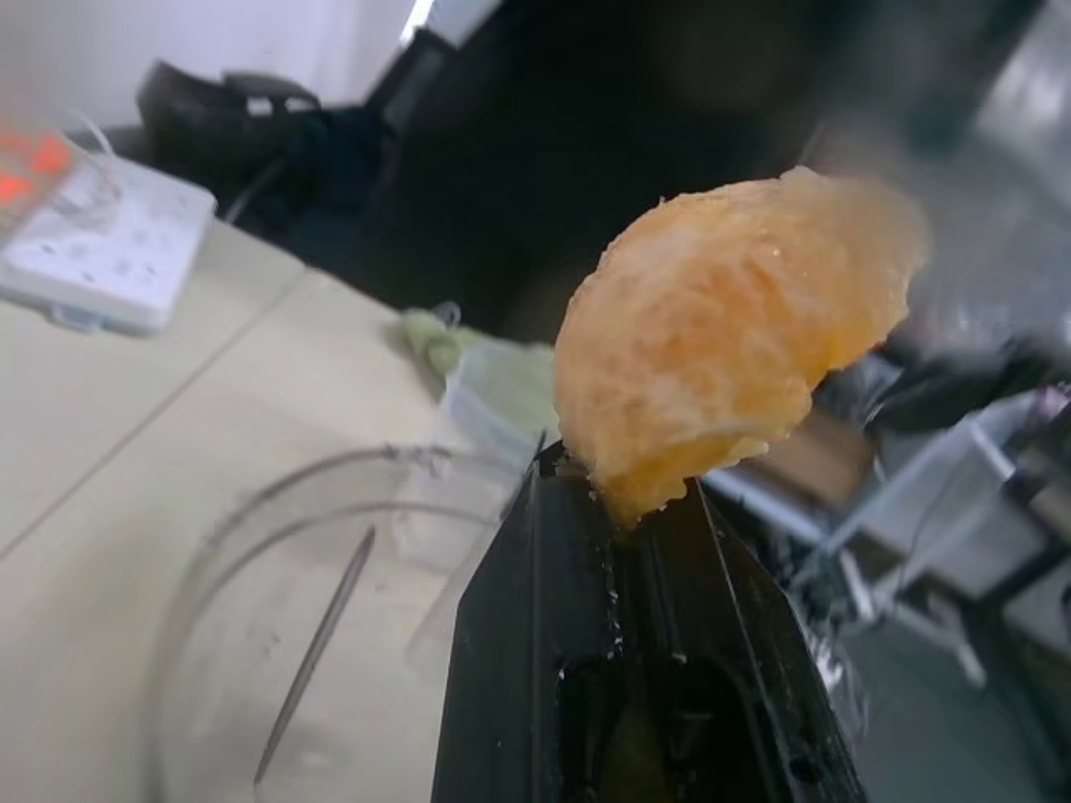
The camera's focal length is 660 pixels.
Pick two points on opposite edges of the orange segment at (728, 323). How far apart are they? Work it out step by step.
Real span ≈ 2.9 cm
Endpoints: (632, 227), (809, 404)
Span in the image = √((809 - 632)² + (404 - 227)²) = 250 px
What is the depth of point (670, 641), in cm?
6.1
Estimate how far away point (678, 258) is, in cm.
7.0
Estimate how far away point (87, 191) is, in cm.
45.3
